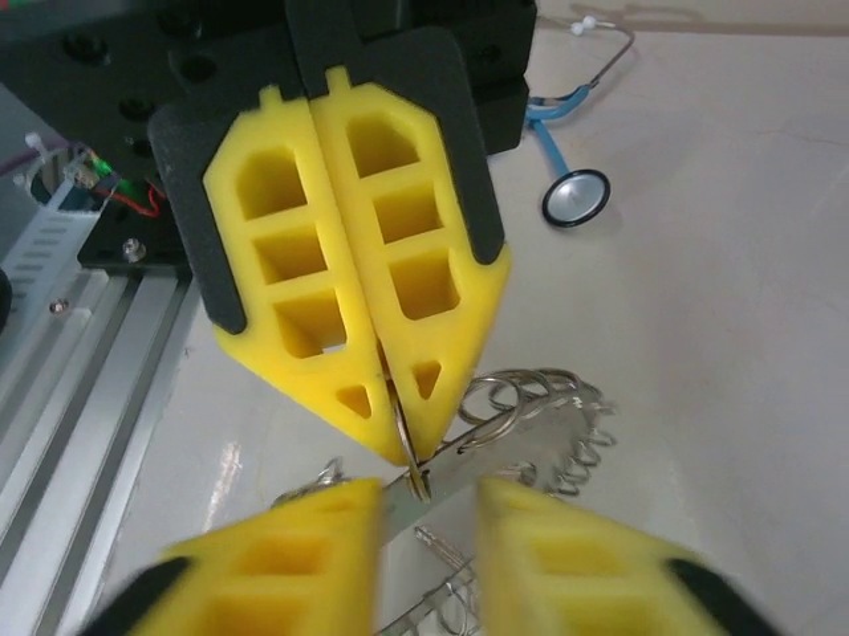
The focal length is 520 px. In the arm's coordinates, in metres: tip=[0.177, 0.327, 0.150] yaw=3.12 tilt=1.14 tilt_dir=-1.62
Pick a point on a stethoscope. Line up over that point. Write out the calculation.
Stethoscope: pixel (576, 198)
Where the gripper would land: (411, 622)
Error right in the picture ≈ 0.103 m
Error up in the picture ≈ 0.242 m
Picture right, in the arm's axes = (cos(yaw), sin(yaw)) = (cos(3.12), sin(3.12)) = (-1.000, 0.022)
Picture up, in the arm's axes = (-sin(yaw), cos(yaw)) = (-0.022, -1.000)
Move = error right × picture right + error up × picture up = 0.103 × (-1.000, 0.022) + 0.242 × (-0.022, -1.000) = (-0.108, -0.240) m
New position = tip + move = (0.177, 0.327) + (-0.108, -0.240) = (0.069, 0.087) m
Length of the move = √((-0.108)² + (-0.240)²) = 0.263 m
Already lined up (within 0.02 m)? 0.263 ≥ 0.02, so no
